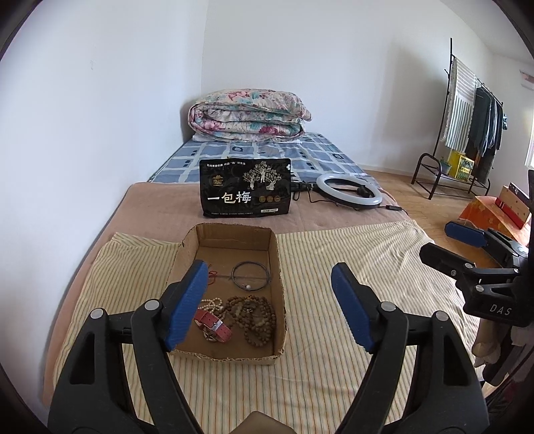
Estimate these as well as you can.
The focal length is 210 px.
Toward the cardboard box seen at [223, 246], the clothes rack seen at [438, 172] must move in the image in this vertical direction: down.
Against the cardboard box seen at [223, 246], in depth from the camera, the clothes rack seen at [438, 172] is farther.
direction to move the clothes rack seen at [438, 172] to reach the cardboard box seen at [223, 246], left or right: left
Left/right direction to push the black snack bag seen at [236, 187] to the clothes rack seen at [438, 172]: right.
the depth move for the clothes rack seen at [438, 172] to reach the black snack bag seen at [236, 187], relative to the camera, is closer
